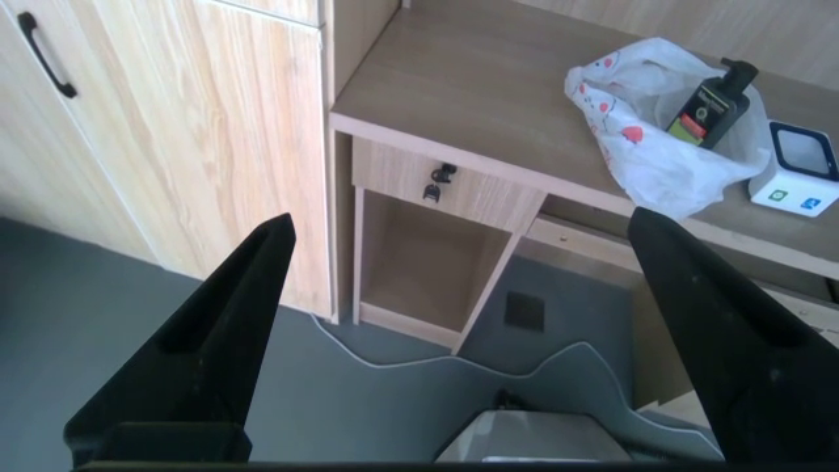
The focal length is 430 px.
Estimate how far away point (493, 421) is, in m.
0.795
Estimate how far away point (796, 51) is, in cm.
77.3
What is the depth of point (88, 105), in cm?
67.9
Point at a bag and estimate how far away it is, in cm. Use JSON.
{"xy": [631, 91], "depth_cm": 69.7}
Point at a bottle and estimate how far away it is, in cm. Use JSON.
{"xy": [715, 106], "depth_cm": 58.6}
